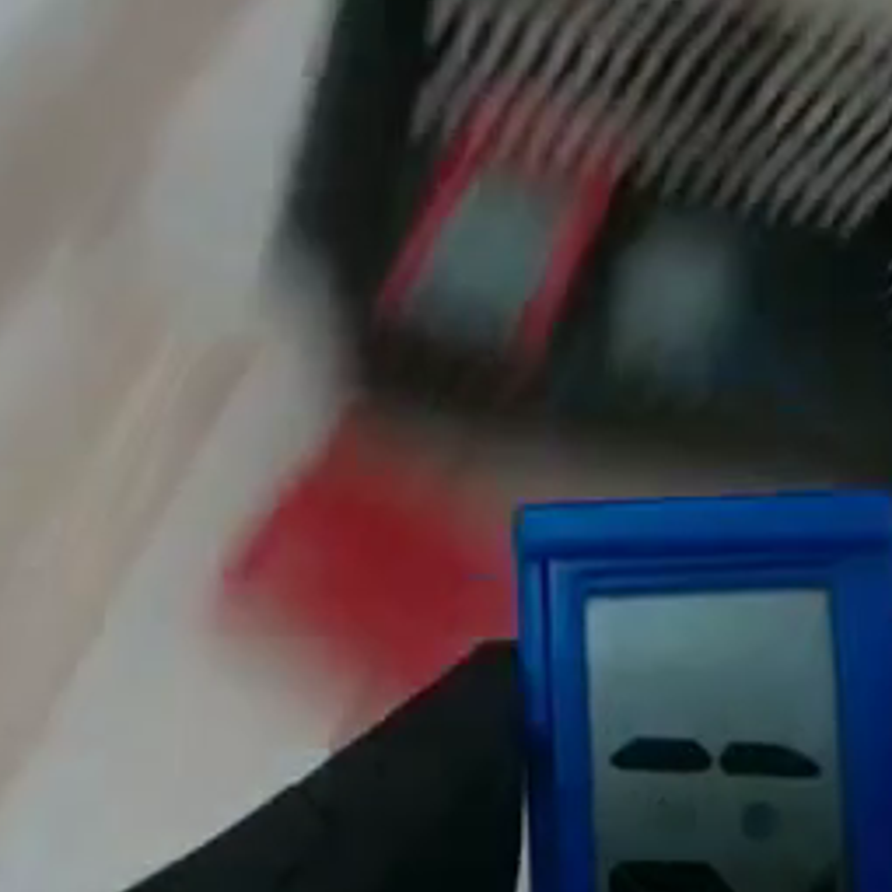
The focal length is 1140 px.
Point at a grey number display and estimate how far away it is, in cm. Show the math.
Position in the image: (711, 799)
Edge pixels: (596, 859), (844, 848)
Size in the image = √((844 − 596)² + (859 − 848)²) = 248 px
Actual size ≈ 1.9 cm
Distance = focal length × actual size / size in the image = 1140 × 1.9 / 248 = 8.7 cm
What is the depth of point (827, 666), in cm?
9.2
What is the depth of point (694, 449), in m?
0.23
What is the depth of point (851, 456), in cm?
23.2
